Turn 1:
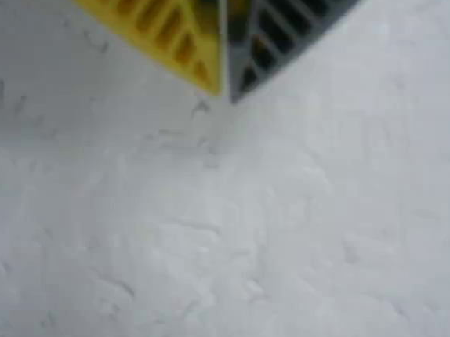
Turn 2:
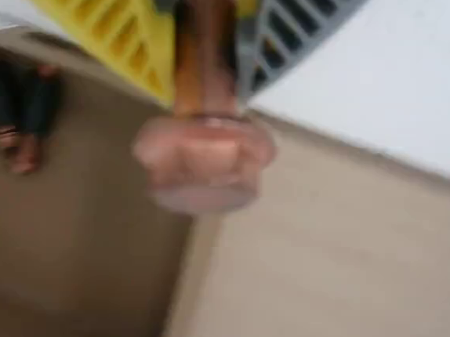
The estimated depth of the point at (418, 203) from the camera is 13 inches.
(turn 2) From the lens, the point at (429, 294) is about 13 inches away.
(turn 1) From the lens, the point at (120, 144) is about 7 inches away.
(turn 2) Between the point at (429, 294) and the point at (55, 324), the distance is 13 inches.
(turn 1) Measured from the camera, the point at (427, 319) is 6 inches away.
